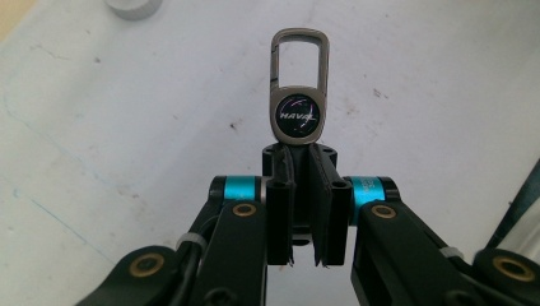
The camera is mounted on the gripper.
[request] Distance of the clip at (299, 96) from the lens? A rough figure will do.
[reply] The distance from the camera to the clip at (299, 96) is 4 in.
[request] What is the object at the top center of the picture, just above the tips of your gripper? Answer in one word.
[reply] Keychain
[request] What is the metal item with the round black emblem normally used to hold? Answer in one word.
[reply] Keys
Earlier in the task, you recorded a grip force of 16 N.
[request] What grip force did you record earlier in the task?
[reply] I recorded a grip force of 16 N.
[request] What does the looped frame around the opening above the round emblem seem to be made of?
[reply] It seems to be made of metal.
